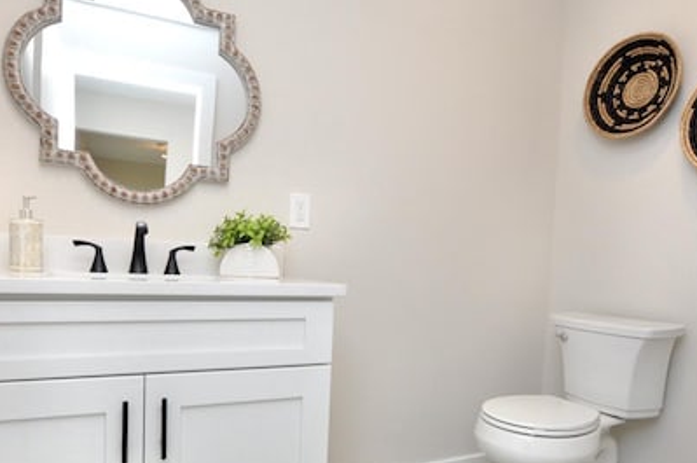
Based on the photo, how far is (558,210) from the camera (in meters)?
2.39

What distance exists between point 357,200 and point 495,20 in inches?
39.9

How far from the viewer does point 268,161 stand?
1.77 m

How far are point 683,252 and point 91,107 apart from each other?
2046 millimetres

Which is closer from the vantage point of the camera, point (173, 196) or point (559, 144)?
point (173, 196)

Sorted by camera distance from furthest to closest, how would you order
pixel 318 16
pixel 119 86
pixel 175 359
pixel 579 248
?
1. pixel 579 248
2. pixel 318 16
3. pixel 119 86
4. pixel 175 359

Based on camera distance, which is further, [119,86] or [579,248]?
[579,248]

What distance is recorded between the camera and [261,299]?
47.8 inches

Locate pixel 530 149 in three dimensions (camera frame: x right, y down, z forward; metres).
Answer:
(0.81, -0.35, 2.36)

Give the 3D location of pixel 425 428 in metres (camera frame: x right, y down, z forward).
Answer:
(0.32, 0.82, 2.05)

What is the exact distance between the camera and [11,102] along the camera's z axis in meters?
1.43

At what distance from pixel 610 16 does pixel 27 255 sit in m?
2.36

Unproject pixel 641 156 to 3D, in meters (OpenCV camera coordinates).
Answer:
(1.14, -0.28, 2.08)

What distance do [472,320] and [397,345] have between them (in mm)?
389

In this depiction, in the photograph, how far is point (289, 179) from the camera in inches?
71.3

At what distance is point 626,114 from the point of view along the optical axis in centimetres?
213

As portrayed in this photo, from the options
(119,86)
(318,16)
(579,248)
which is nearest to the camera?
(119,86)

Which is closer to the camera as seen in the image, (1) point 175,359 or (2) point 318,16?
(1) point 175,359

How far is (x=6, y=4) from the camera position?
4.70ft

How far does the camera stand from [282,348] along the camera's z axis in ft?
4.05

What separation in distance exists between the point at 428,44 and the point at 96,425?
1782 millimetres

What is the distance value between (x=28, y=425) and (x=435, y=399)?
154 cm

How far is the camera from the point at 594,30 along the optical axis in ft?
7.66
